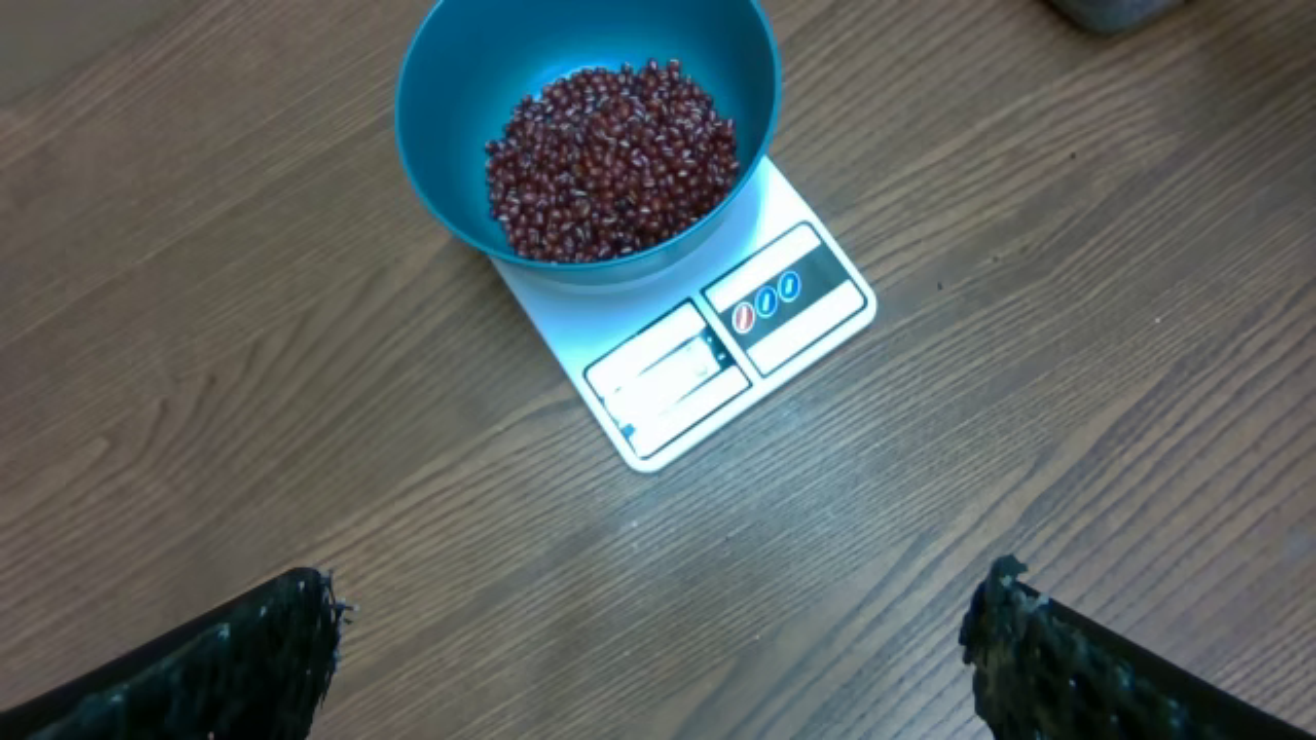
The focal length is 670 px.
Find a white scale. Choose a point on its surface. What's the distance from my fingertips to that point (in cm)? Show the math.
Where the fingertips would meet: pixel (653, 608), depth ≈ 9.5 cm
White scale: pixel (683, 342), depth ≈ 34.2 cm
Ahead = object depth − fingertip depth = 34.2 − 9.5 = 24.7 cm
Right of the fingertips ≈ 1.3 cm
Down from the fingertips ≈ -4.9 cm
Straight-line distance = √(ahead² + right² + down²) = √(24.7² + 1.3² + (-4.9)²) = 25.2 cm
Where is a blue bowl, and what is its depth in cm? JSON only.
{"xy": [496, 48], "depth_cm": 33.4}
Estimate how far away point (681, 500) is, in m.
0.342
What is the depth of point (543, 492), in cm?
34.9
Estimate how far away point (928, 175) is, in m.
0.372
